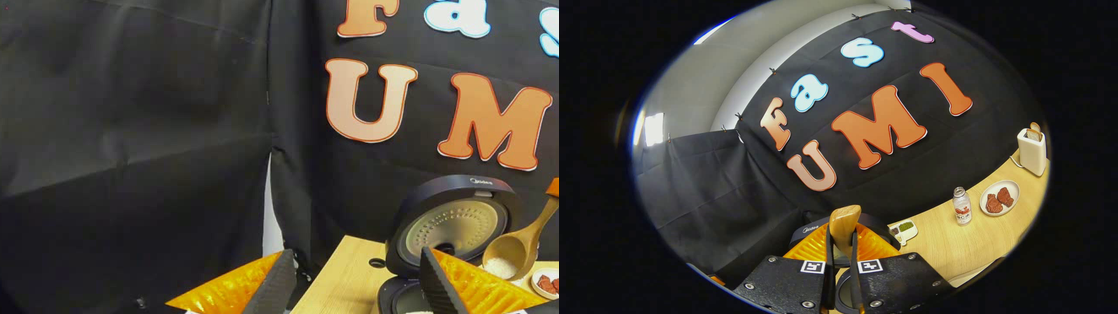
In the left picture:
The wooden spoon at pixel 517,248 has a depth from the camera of 9.6 in.
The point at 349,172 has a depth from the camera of 39.0 in.
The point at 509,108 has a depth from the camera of 24.1 in.
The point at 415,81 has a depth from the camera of 30.1 in.
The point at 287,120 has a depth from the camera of 41.8 in.
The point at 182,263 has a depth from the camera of 30.2 in.
